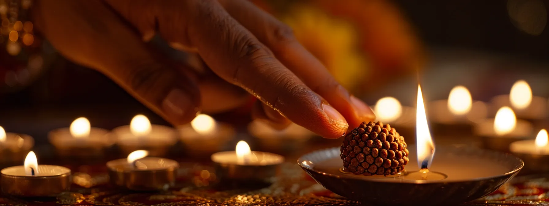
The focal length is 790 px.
Guess the length of the diya @ x=142, y=172. Report lengths in centimeters. Number only.
Answer: 3.8
